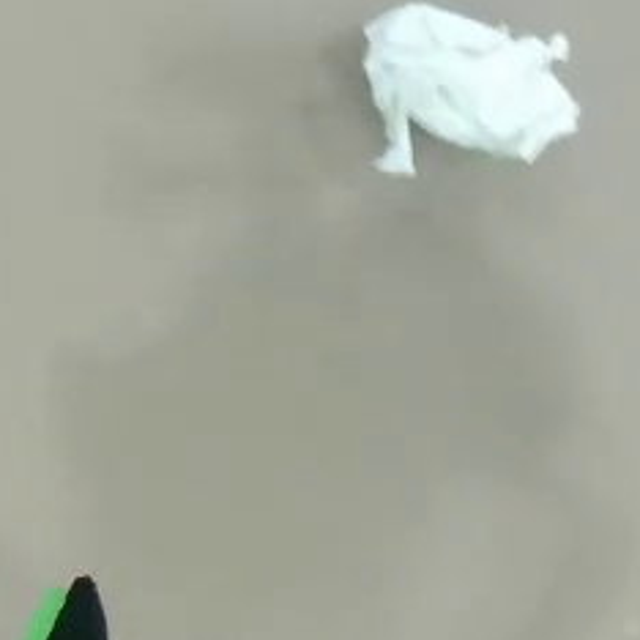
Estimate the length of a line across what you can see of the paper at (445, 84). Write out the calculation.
Physical size ≈ 5.2 cm
Edges: (373, 93), (550, 73)
Apparent size = sqrt((550 - 373)^2 + (93 - 73)^2) = 178 px
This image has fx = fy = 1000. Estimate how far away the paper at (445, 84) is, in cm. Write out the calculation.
Depth = focal length * physical size / apparent size = 1000 * 5.2 / 178 = 29.2 cm
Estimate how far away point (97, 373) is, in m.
0.30
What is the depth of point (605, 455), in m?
0.32
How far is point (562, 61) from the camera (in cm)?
30.7
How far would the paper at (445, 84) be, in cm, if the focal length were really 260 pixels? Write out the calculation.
Depth = focal length * physical size / apparent size = 260 * 5.2 / 178 = 7.6 cm
